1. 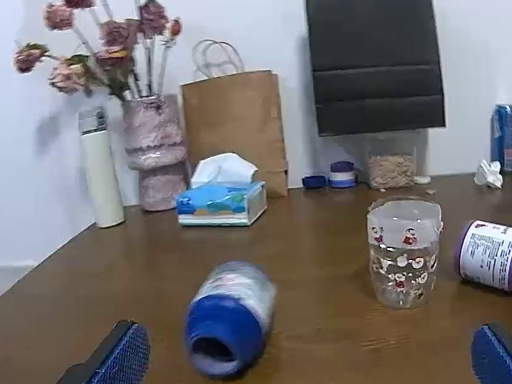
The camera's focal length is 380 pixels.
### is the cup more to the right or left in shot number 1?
Right

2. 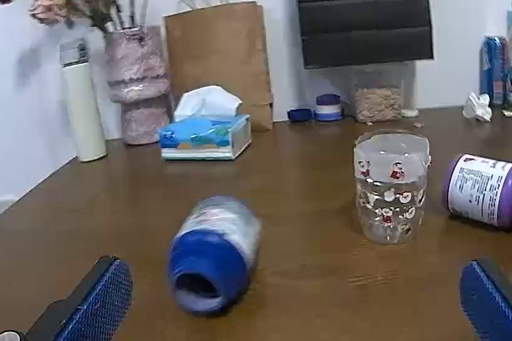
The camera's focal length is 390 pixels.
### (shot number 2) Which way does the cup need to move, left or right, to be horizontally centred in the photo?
Left

